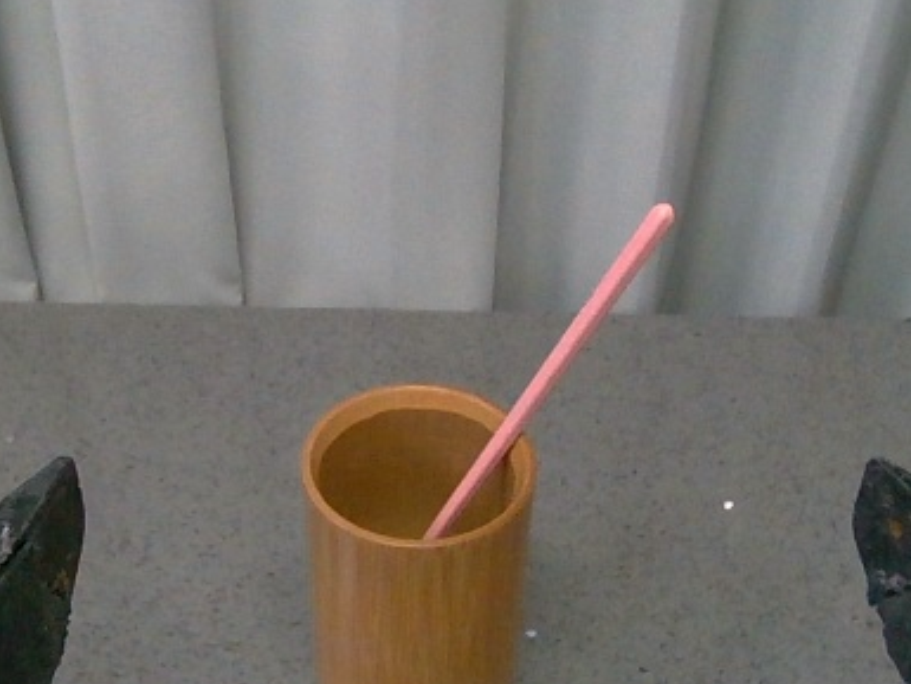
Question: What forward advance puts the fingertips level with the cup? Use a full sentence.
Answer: Depth-wise, along the approach, the cup lies in front of the fingers by 5.4 in.

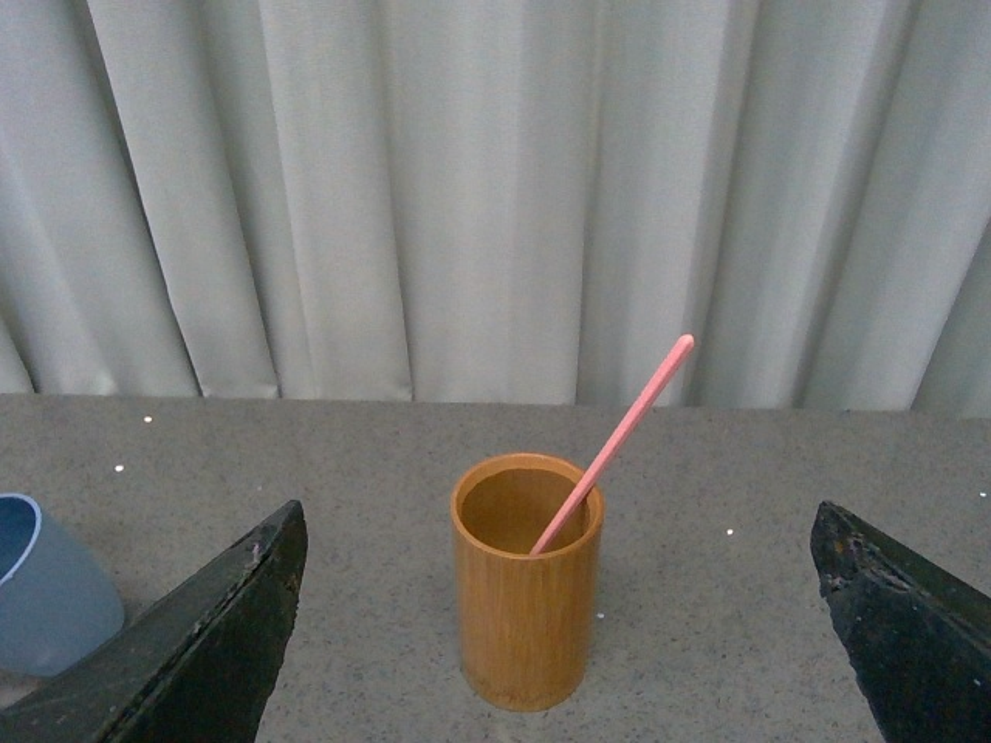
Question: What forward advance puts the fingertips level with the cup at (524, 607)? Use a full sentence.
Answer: Depth-wise, along the approach, the cup at (524, 607) lies in front of the fingers by 5.4 in.

